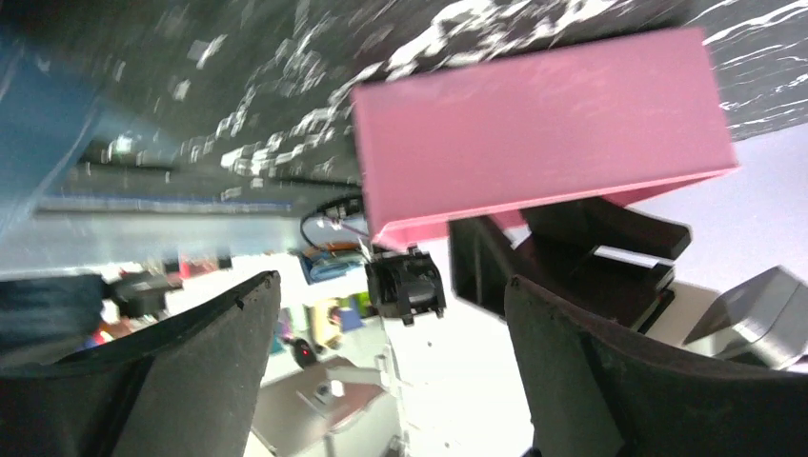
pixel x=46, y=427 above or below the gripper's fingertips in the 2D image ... below
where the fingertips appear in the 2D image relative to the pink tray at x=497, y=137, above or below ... below
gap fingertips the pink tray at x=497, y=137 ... 9.3 cm
